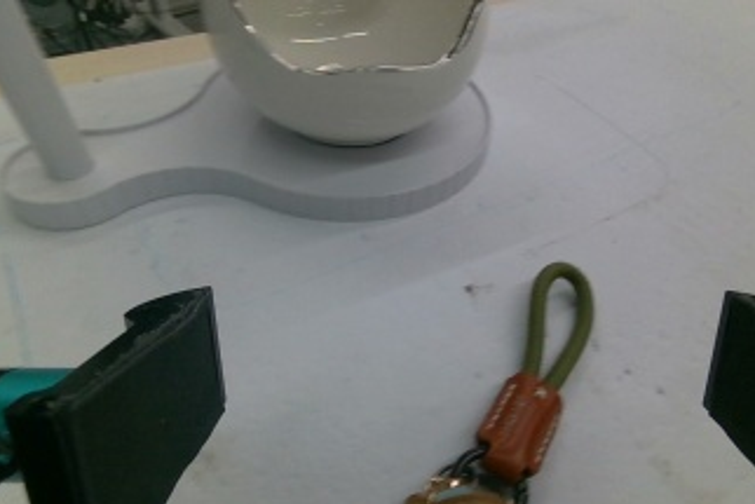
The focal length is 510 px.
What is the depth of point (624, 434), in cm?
19.3
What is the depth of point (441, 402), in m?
0.196
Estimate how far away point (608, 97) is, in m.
0.355
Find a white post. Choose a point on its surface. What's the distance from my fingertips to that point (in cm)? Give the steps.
Where the fingertips would meet: pixel (456, 315), depth ≈ 11.4 cm
White post: pixel (55, 127), depth ≈ 22.0 cm
Ahead = object depth - fingertip depth = 22.0 - 11.4 = 10.6 cm
Right of the fingertips ≈ -16.6 cm
Down from the fingertips ≈ -7.5 cm
Total distance = √(ahead² + right² + down²) = √(10.6² + (-16.6)² + (-7.5)²) = 21.1 cm
